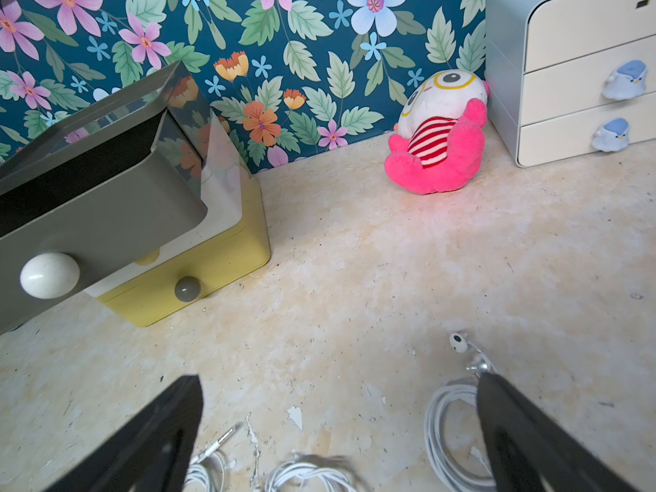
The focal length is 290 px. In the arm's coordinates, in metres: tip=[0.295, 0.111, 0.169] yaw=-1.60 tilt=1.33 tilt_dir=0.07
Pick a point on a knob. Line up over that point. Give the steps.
Knob: pixel (49, 278)
Where the gripper would land: (419, 489)
Gap right in the picture: about -0.192 m
Gap up in the picture: about 0.080 m
Picture right, in the arm's axes = (cos(yaw), sin(yaw)) = (cos(-1.60), sin(-1.60)) = (-0.029, -1.000)
Picture up, in the arm's axes = (-sin(yaw), cos(yaw)) = (1.000, -0.029)
Move = gap right * picture right + gap up * picture up = -0.192 * (-0.029, -1.000) + 0.080 * (1.000, -0.029) = (0.086, 0.190) m
New position = tip + move = (0.295, 0.111) + (0.086, 0.190) = (0.381, 0.301) m
Distance to move = sqrt(0.086^2 + 0.190^2) = 0.209 m
Already lined up (within 0.02 m)? 0.209 >= 0.02, so no
